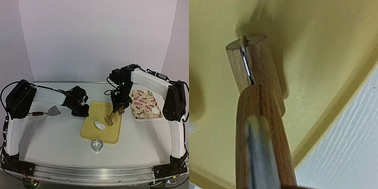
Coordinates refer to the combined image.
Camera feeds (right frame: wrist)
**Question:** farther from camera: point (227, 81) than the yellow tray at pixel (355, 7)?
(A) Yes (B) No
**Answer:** A

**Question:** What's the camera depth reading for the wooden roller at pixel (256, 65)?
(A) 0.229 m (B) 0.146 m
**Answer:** B

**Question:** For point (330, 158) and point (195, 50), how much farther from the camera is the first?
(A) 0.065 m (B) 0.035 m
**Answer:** B

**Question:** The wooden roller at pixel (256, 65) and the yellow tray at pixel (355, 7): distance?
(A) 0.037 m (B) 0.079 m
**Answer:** B

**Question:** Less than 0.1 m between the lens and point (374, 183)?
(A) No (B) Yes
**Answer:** A

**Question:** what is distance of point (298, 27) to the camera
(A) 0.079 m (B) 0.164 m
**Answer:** B

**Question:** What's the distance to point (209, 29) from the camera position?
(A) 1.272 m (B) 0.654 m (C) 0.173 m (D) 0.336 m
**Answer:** C

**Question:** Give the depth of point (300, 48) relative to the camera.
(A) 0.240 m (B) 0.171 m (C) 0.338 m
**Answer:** B

